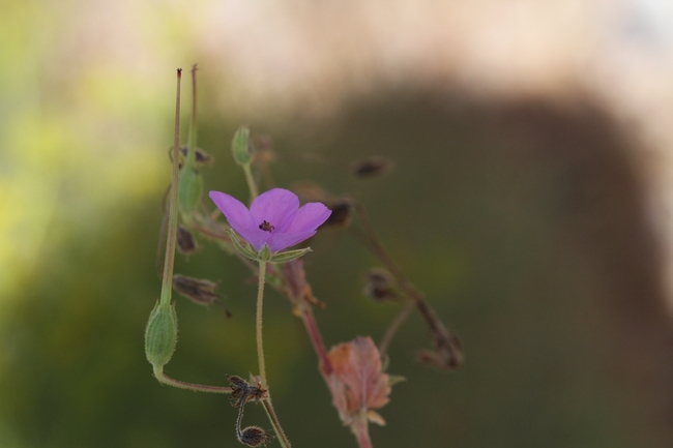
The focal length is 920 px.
Question: Taking depth into account, what's the distance between the purple flower near [272, 218] and the green sepal near [161, 334]? [inches]
Answer: 1.1 in

Question: Find the real distance, not the image one, between the flower petal near [239, 218] and point [370, 368]. [inches]
Answer: 1.7 in

Question: Calculate the distance from point [272, 209] to point [167, 339]. [inches]
Answer: 1.1 in

Question: Find the depth of the purple flower. [inches]
Answer: 6.4 in

Question: how far away is the green sepal near [161, 334] from the camera in this shot
[inches]
Answer: 6.1 in

Question: Along the viewing direction, how far away is the flower petal near [239, 218]? [inches]
Answer: 6.2 in

Question: please estimate depth for point [167, 339]
[inches]
Answer: 6.1 in

Question: Determine whether point [272, 209] is located at a distance greater than 3 in from the camera.
Answer: Yes

